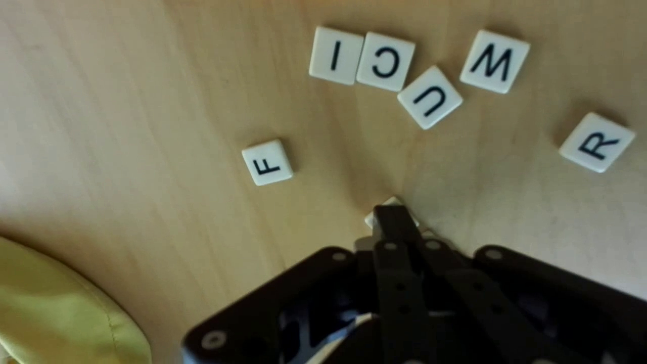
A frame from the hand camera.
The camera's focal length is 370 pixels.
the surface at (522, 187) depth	16 cm.
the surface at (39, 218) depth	21 cm.
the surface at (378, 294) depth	9 cm.
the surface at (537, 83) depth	14 cm.
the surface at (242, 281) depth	20 cm.
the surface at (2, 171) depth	20 cm.
